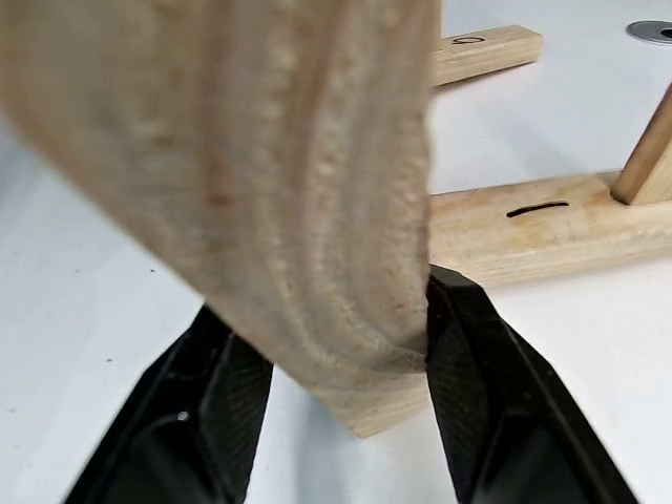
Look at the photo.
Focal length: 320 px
Depth reading at the spot at pixel x=441, y=398? Reply in plain English.
Answer: The camera is 2.8 inches from the spot at pixel x=441, y=398.
I want to know how far the spot at pixel x=326, y=301 is from the camera. Reply in plain English.
Answer: Estimated at 2.4 inches.
Could you check if the spot at pixel x=394, y=222 is closer to the camera than 1 inch?
Answer: no
Estimate how far from the lens the spot at pixel x=171, y=358 is. Reply in plain English.
Answer: I'd estimate 2.4 inches.
Does the spot at pixel x=502, y=209 fall at a range of less than 8 inches from the camera?
Answer: yes
Would you say the spot at pixel x=356, y=452 lies more than 9.4 inches from where the camera is?
Answer: no
